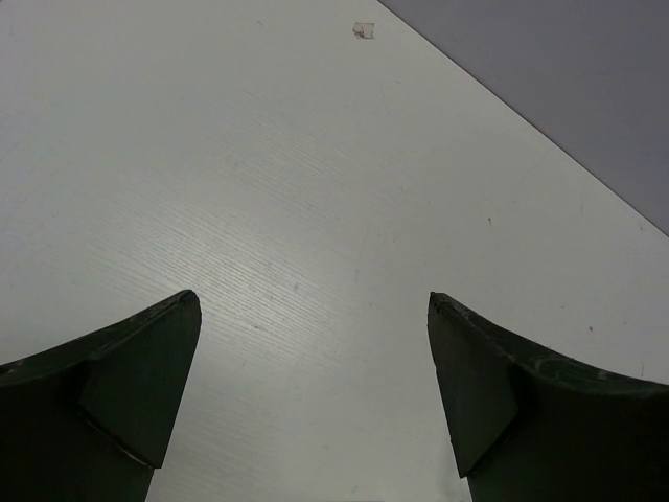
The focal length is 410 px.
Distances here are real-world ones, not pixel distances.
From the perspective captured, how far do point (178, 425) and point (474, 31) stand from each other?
0.512 m

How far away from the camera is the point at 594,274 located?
0.551m

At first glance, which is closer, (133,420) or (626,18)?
(133,420)

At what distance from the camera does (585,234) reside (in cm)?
55.7

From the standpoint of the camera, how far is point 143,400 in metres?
0.104

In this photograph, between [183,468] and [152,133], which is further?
[152,133]

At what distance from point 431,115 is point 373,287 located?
8.74 inches

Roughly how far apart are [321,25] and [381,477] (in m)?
0.465

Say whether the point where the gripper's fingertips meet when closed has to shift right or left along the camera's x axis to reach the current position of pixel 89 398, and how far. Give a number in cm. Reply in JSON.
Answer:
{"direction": "left", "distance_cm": 4.2}

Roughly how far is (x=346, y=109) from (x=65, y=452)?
0.417 meters

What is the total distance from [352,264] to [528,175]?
0.953 feet

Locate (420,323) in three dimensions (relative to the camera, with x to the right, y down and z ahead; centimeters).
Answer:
(9.8, 7.2, 42.8)

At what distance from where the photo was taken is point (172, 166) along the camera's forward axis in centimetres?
35.6

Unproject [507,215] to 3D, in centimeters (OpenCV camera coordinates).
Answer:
(22.3, -4.8, 50.5)

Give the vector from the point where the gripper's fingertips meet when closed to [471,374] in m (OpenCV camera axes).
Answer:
(0.042, 0.014, -0.046)

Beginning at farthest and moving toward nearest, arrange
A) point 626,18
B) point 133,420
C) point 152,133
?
1. point 626,18
2. point 152,133
3. point 133,420

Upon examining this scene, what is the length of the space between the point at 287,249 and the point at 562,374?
32.1 centimetres

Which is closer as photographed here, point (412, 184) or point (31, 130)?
point (31, 130)

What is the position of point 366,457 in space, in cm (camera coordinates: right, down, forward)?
(3.7, 18.8, 37.9)

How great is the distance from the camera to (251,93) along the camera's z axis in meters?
0.397

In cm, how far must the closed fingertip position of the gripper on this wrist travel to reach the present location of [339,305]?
24.8

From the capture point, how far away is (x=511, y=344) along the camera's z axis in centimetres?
9.4

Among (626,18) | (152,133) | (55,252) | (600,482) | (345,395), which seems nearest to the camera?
(600,482)

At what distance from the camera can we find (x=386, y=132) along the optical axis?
453mm

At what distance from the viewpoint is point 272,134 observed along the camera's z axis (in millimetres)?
398

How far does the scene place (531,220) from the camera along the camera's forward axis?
52.0cm

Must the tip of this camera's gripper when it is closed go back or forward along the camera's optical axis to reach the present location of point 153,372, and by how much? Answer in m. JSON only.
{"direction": "back", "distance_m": 0.040}
